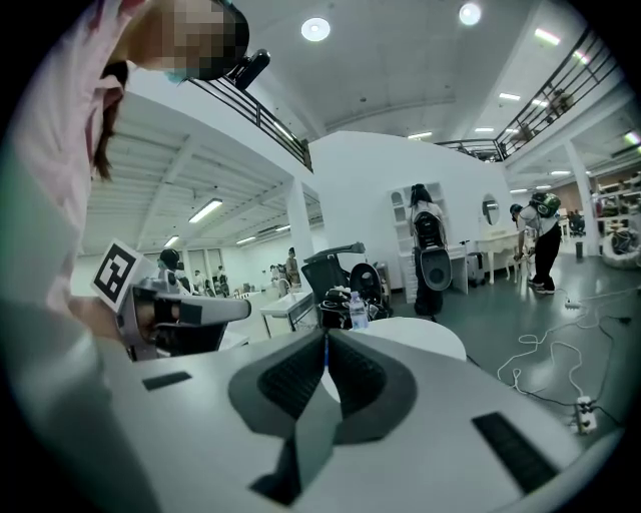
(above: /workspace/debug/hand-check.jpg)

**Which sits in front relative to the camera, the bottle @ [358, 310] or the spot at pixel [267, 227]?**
the bottle @ [358, 310]

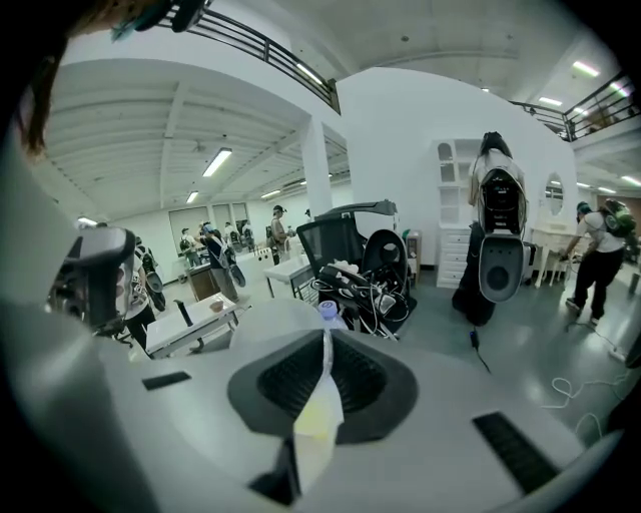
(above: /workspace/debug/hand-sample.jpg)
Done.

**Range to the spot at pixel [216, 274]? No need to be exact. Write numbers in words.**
two hundred twenty-six centimetres

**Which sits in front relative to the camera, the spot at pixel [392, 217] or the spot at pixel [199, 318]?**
the spot at pixel [199, 318]

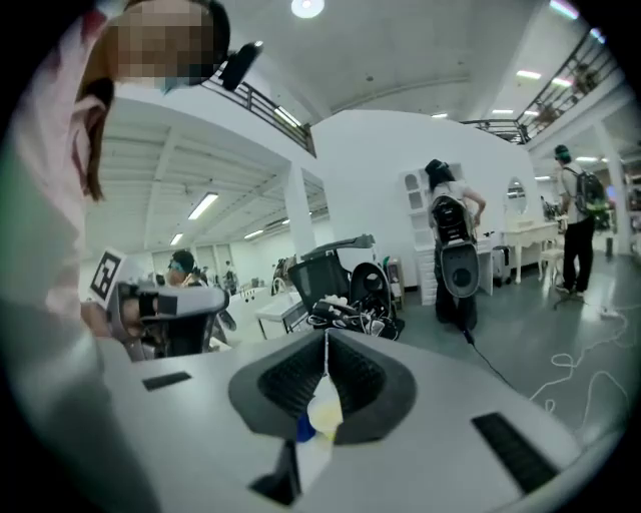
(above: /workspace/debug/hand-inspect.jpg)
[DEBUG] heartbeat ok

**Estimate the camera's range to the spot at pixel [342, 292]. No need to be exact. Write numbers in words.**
one hundred twenty-one centimetres

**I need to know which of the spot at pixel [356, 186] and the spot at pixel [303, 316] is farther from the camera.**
the spot at pixel [356, 186]

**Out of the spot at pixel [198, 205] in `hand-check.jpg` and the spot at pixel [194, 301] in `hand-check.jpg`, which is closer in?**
the spot at pixel [194, 301] in `hand-check.jpg`

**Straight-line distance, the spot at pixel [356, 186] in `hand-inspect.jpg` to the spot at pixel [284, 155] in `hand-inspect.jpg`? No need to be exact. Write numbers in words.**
one hundred twenty-seven centimetres

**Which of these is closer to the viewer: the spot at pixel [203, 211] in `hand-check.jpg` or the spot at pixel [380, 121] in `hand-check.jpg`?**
the spot at pixel [203, 211] in `hand-check.jpg`

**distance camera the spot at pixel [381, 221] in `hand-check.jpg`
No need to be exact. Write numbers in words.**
two hundred sixty-three centimetres

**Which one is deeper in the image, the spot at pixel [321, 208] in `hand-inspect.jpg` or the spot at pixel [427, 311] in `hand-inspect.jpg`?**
the spot at pixel [321, 208] in `hand-inspect.jpg`

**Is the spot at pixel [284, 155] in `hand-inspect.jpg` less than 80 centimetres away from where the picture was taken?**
no

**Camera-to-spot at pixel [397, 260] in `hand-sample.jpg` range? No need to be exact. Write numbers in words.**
ninety-four centimetres

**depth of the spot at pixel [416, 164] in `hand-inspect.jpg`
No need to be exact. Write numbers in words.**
one hundred ninety-three centimetres

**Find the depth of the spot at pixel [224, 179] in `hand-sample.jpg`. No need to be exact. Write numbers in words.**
three hundred fifty-six centimetres

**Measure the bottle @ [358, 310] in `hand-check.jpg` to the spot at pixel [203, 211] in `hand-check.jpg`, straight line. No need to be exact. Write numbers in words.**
three hundred fifteen centimetres

